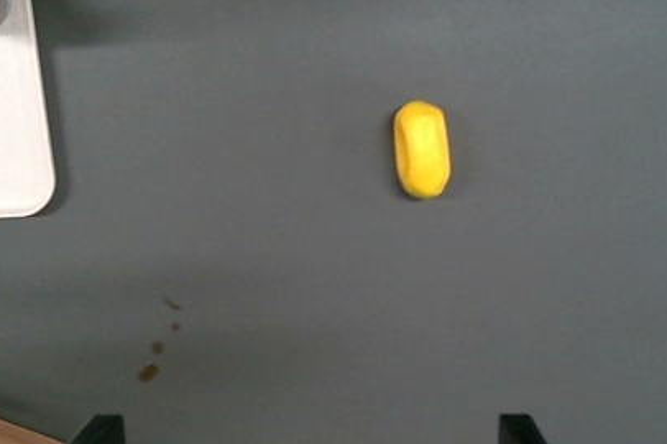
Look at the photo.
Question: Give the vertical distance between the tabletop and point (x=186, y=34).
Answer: 0.0in

